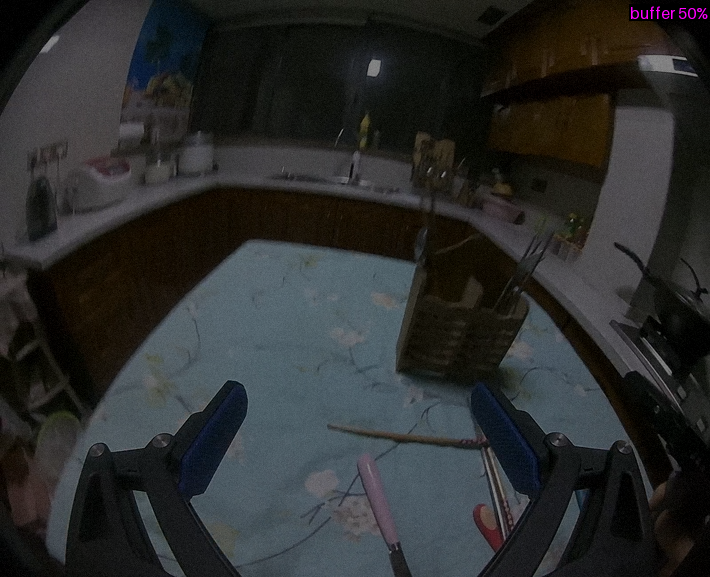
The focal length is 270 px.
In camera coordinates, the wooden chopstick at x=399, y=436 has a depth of 272 mm.
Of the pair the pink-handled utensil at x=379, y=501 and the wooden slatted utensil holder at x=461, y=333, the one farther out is the wooden slatted utensil holder.
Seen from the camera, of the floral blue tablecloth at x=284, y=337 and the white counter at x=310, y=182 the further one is the white counter.
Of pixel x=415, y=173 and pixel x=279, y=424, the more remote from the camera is pixel x=415, y=173.
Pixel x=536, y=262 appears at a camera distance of 309 mm.
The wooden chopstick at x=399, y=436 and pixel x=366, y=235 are 1291 mm apart.
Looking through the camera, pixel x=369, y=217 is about 1406 mm away.
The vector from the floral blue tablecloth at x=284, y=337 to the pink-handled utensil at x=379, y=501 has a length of 257 mm.
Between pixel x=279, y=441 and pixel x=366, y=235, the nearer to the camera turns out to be pixel x=279, y=441.
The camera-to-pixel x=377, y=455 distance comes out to 250 mm.
